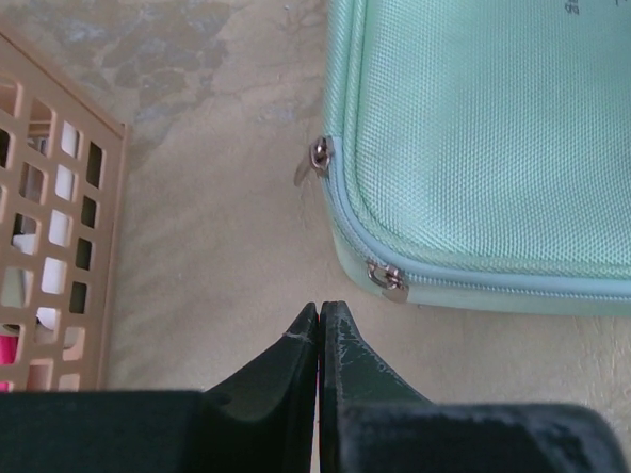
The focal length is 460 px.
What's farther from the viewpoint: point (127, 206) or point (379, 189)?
point (127, 206)
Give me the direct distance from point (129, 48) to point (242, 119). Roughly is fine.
84 mm
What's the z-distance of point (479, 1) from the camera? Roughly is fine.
170 mm
